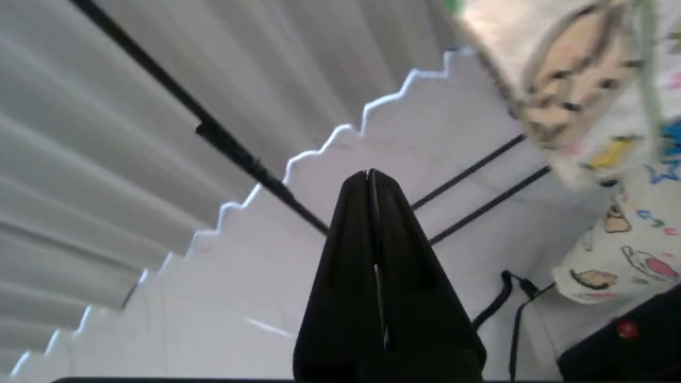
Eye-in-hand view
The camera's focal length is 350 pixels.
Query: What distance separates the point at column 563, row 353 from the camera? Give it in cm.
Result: 65
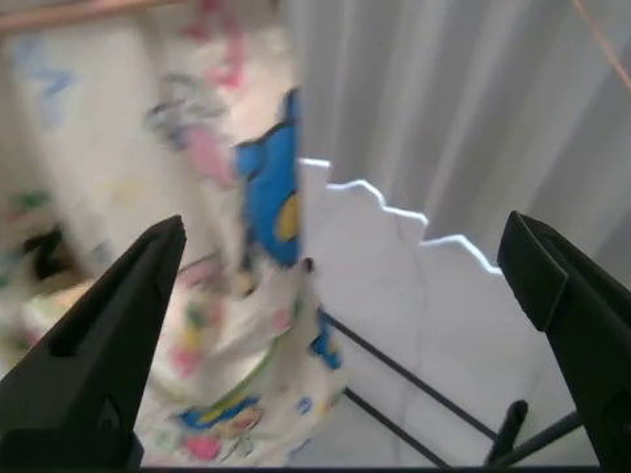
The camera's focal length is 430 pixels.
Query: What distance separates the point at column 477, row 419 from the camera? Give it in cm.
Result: 109
